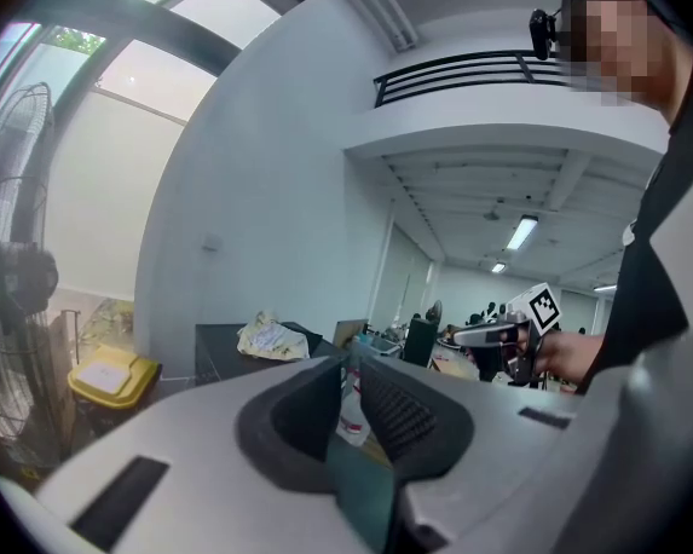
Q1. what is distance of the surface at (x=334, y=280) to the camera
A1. 181.4 centimetres

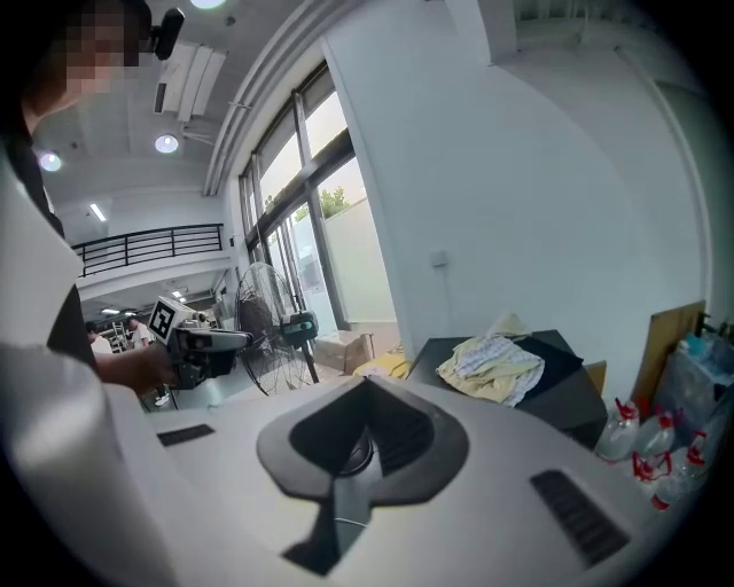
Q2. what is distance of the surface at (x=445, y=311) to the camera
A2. 102.0 centimetres

